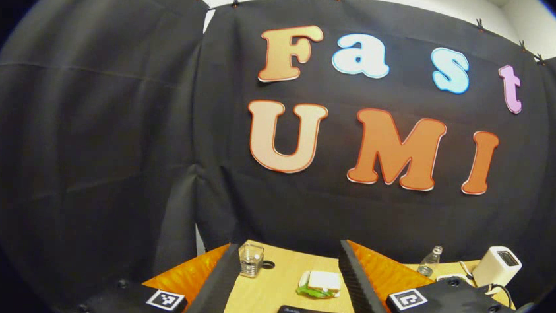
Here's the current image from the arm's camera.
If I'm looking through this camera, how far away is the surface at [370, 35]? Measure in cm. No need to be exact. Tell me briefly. About 69 centimeters.
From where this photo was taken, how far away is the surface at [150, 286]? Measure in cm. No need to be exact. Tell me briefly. Estimated at 7 centimeters.
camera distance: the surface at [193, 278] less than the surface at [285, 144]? Yes.
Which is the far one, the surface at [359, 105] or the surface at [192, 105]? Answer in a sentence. That's the surface at [192, 105].
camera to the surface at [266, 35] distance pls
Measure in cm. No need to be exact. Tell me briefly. Depth: 81 centimeters.
